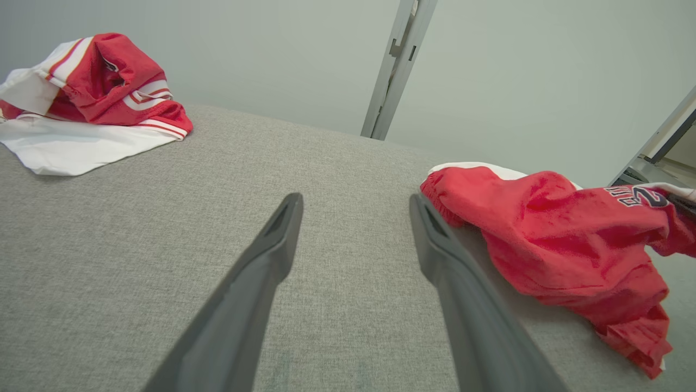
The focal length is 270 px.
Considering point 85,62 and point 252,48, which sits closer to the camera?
point 85,62

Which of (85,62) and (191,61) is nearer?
(85,62)

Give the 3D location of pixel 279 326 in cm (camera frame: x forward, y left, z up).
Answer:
(16.9, 4.5, -9.0)

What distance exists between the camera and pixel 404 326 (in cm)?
19.0

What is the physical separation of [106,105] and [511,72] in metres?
0.847

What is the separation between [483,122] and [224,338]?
0.870m

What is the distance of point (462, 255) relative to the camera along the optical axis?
7.6 centimetres

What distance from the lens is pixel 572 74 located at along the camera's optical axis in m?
0.722

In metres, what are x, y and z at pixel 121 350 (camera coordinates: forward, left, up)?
(0.138, 0.125, -0.090)

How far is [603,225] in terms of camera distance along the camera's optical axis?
0.634 feet

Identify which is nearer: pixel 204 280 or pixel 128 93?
pixel 204 280

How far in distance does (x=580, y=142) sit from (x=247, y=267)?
1.140m

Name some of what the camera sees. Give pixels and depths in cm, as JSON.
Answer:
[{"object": "garment", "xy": [560, 240], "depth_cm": 20.2}]

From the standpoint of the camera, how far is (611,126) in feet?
2.750

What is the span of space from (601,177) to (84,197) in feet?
4.599

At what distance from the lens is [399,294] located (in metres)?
0.209

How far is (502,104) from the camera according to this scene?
0.752m

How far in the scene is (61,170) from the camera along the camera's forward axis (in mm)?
214
